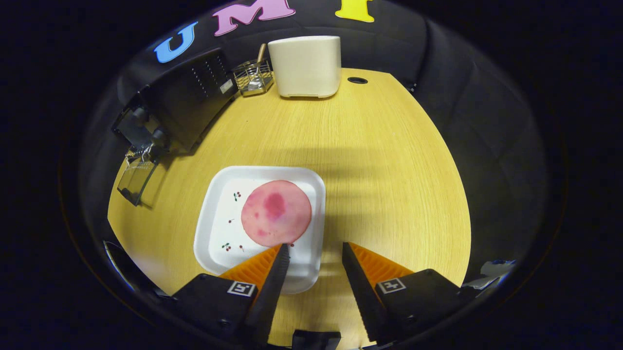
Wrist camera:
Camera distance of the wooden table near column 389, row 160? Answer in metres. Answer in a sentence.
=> The wooden table near column 389, row 160 is at a depth of 0.203 m.
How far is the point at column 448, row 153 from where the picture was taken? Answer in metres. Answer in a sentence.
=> In this image, the depth of the point at column 448, row 153 is roughly 0.203 m.
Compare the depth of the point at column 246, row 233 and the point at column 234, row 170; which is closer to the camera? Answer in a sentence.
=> Weighing the point at column 246, row 233 against the point at column 234, row 170 for camera distance, the nearer is the point at column 246, row 233.
